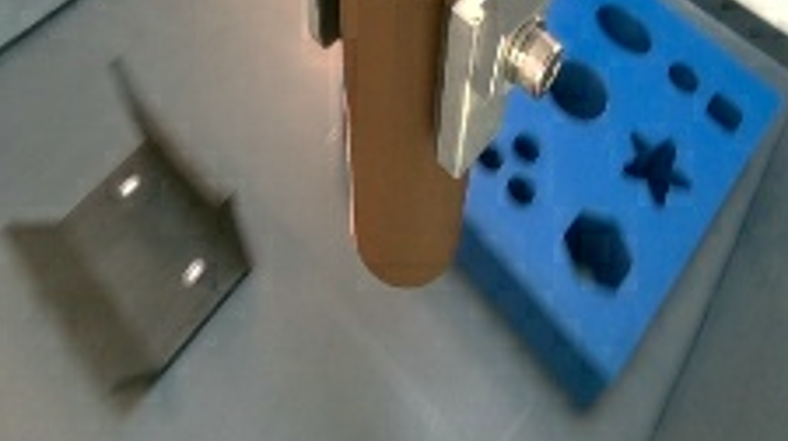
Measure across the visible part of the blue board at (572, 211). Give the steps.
Real size ≈ 23.6 cm
Opposite edges: (508, 320), (688, 20)
Size in pixels = √((688 - 508)² + (320 - 20)²) = 350 px
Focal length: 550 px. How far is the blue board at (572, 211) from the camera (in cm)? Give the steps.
Distance from the camera = focal length · real size / size in pixels = 550 · 23.6 / 350 = 37.1 cm
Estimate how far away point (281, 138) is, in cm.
43.1
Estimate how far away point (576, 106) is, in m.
0.424
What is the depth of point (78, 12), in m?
0.481
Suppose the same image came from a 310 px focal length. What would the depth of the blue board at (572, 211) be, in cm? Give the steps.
Distance from the camera = focal length · real size / size in pixels = 310 · 23.6 / 350 = 20.9 cm
